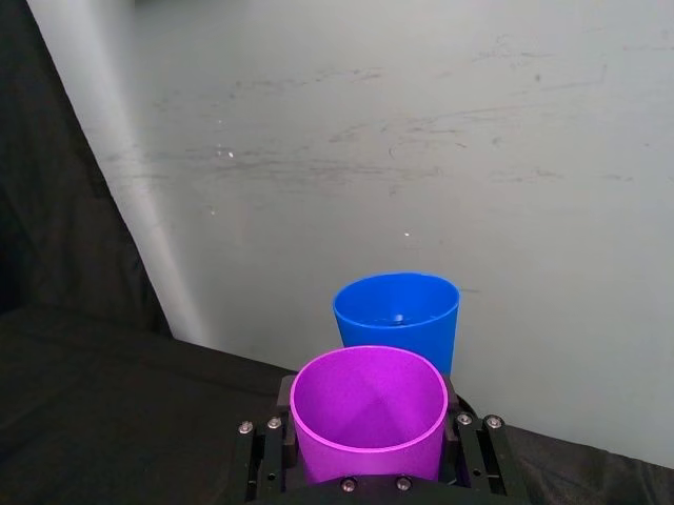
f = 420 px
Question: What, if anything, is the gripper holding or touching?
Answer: The gripper appears to be holding a purple cup.

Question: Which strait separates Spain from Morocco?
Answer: The Strait of Gibraltar separates Spain from Morocco.

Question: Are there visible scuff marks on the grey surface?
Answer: Yes, the grey surface bears visible scuff marks.

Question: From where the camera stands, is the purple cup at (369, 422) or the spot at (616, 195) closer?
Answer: The purple cup at (369, 422).

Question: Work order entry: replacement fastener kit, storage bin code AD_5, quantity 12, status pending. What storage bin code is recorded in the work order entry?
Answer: AD_5

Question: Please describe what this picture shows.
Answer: The picture shows a purple cup at a black gripper with a blue cup just behind it, set against a scuffed grey surface and dark fabric.

